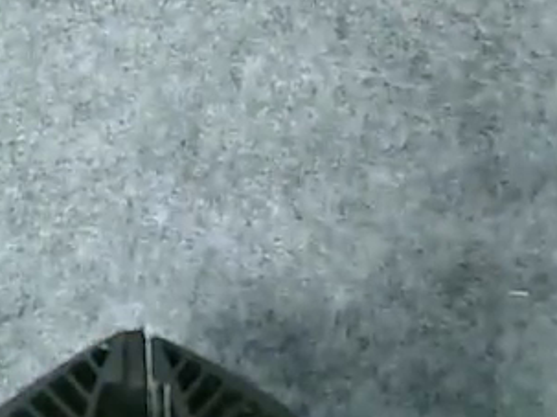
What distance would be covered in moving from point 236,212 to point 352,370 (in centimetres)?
4.1

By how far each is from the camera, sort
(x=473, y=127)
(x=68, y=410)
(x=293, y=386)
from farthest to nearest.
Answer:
(x=473, y=127) > (x=293, y=386) > (x=68, y=410)

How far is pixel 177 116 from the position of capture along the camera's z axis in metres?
0.187

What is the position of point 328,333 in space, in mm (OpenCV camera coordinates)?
(10, 25, 169)

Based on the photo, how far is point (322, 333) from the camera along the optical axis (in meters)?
0.169

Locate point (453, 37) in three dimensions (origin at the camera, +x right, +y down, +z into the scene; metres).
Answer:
(0.040, -0.039, 0.196)

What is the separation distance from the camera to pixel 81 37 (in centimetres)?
19.5

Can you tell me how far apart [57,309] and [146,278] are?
0.019m

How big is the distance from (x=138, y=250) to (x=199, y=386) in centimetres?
6.4

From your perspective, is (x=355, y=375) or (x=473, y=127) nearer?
(x=355, y=375)

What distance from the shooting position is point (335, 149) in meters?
0.184

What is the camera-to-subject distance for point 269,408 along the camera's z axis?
10.9 centimetres

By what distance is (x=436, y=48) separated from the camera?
0.638 feet

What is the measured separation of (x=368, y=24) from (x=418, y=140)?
32 millimetres

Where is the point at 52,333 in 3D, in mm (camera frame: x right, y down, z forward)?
(-46, 26, 167)

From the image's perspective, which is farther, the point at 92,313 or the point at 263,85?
the point at 263,85

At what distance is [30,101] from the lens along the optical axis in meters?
0.187

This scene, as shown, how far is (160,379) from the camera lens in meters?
0.118

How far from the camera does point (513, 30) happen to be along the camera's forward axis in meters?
0.197

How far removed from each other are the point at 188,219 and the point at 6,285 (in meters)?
0.041

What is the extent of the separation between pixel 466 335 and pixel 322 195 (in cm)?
4.1

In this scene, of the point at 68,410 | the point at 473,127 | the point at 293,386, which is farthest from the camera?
the point at 473,127

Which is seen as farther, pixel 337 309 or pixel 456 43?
pixel 456 43
